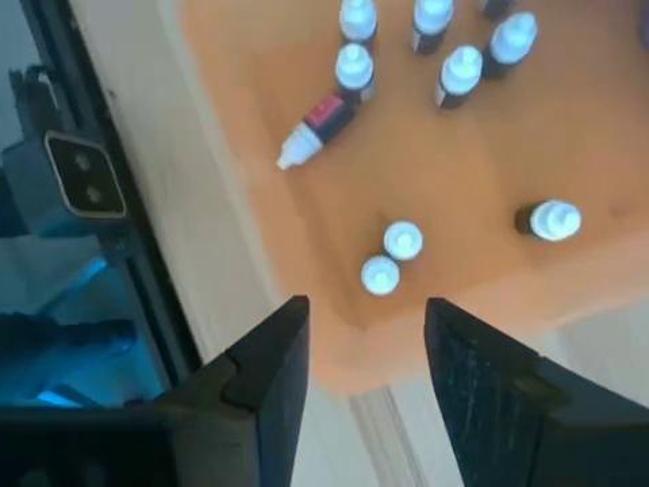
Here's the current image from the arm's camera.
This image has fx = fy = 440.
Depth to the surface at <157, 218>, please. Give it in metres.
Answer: 0.256 m
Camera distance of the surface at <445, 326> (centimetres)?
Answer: 8.7 cm
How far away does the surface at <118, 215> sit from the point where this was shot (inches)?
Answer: 9.1 in
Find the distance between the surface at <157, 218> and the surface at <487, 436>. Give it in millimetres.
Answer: 227 mm
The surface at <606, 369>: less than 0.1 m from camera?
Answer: no
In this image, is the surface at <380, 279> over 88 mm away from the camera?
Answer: yes
